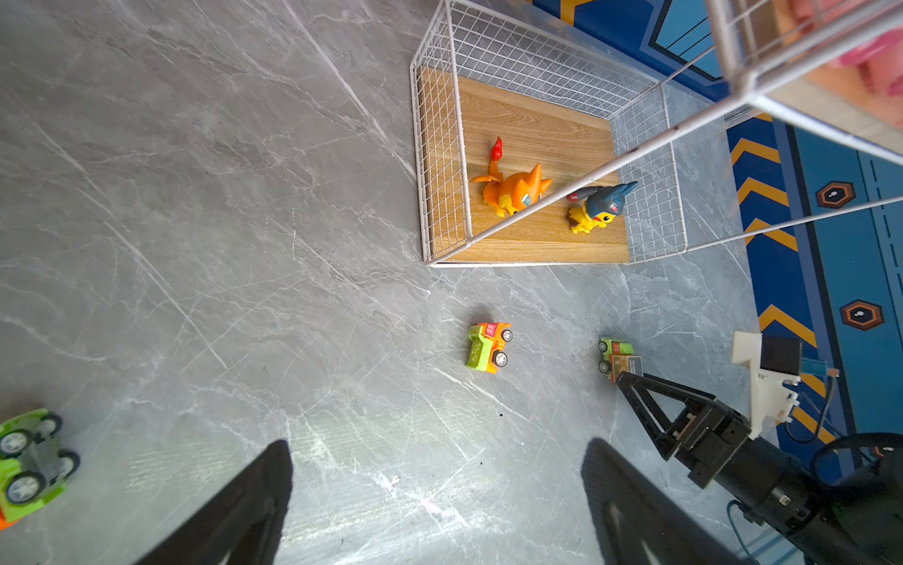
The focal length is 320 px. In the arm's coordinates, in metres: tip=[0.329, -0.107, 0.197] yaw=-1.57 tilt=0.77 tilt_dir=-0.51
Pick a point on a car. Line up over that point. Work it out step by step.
Car: at (490, 336)
Going straight down, the gripper lands at: (339, 386)
Gap right in the image ≈ 0.130 m
Gap up in the image ≈ 0.038 m
Image right, in the arm's axes = (cos(yaw), sin(yaw)) = (cos(-1.57), sin(-1.57)) = (0.001, -1.000)
Image up, in the arm's axes = (-sin(yaw), cos(yaw)) = (1.000, 0.001)
Move = gap right * image right + gap up * image up = 0.130 * (0.001, -1.000) + 0.038 * (1.000, 0.001) = (0.038, -0.130) m
Goal = tip + move = (0.329, -0.107) + (0.038, -0.130) = (0.367, -0.237) m
Distance to move = sqrt(0.038^2 + (-0.130)^2) = 0.135 m
Lined up before moving (within 0.02 m)? 0.135 >= 0.02, so no
